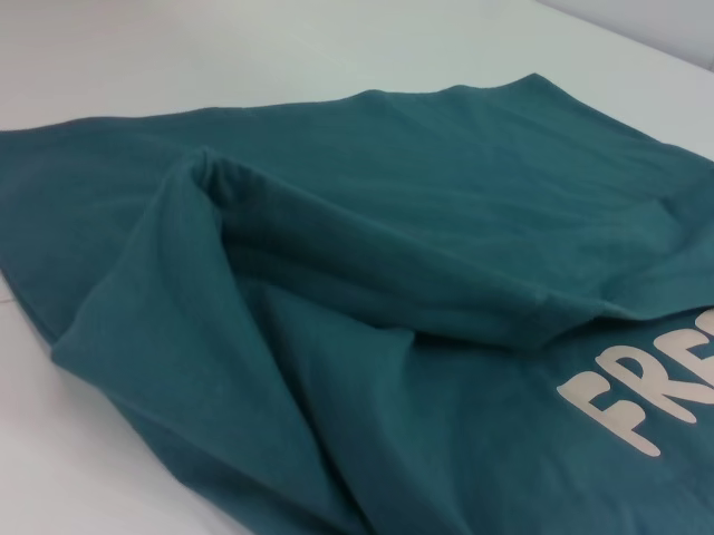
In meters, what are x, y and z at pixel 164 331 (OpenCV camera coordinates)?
(-0.065, 0.021, 0.241)

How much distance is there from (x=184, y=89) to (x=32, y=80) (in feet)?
0.354

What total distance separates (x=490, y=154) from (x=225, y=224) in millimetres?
283

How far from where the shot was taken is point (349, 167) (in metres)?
0.453

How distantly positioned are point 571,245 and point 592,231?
0.029m

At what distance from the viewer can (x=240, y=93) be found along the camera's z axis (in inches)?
21.67

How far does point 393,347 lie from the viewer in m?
0.279

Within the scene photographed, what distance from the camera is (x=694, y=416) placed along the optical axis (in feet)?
0.980

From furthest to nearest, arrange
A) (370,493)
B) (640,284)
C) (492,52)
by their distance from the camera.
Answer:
(492,52) → (640,284) → (370,493)

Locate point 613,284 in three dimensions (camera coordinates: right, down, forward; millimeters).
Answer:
(147, 7, 381)

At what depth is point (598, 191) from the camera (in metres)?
0.484

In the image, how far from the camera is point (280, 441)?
23.3cm

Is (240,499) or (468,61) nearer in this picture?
(240,499)

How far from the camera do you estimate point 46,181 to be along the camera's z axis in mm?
380

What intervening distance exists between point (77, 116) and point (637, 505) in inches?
16.09

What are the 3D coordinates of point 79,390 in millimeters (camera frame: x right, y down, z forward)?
(-104, 46, 264)

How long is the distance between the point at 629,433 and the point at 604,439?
0.014 metres

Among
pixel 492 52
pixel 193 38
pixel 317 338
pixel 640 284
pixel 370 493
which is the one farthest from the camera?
pixel 492 52

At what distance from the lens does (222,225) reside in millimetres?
269

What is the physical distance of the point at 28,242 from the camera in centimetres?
33.1

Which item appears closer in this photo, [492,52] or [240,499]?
[240,499]

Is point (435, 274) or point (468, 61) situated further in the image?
point (468, 61)
